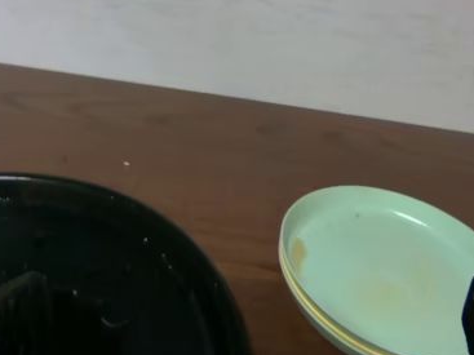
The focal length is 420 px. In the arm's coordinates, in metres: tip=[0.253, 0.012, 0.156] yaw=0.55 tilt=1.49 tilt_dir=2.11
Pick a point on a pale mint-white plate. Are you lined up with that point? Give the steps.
Pale mint-white plate: pixel (382, 258)
Spot straight below the gripper: below the picture
Gap right in the picture ≈ 0.128 m
Gap up in the picture ≈ 0.209 m
Picture right, in the arm's axes = (cos(yaw), sin(yaw)) = (cos(0.55), sin(0.55)) = (0.853, 0.523)
Picture up, in the arm's axes = (-sin(yaw), cos(yaw)) = (-0.523, 0.853)
Move = gap right × picture right + gap up × picture up = 0.128 × (0.853, 0.523) + 0.209 × (-0.523, 0.853) = (0.000, 0.245) m
New position = tip + move = (0.253, 0.012) + (0.000, 0.245) = (0.253, 0.257) m
Distance to move = √(0.000² + 0.245²) = 0.245 m
Lined up (within 0.02 m)? 0.245 ≥ 0.02, so no
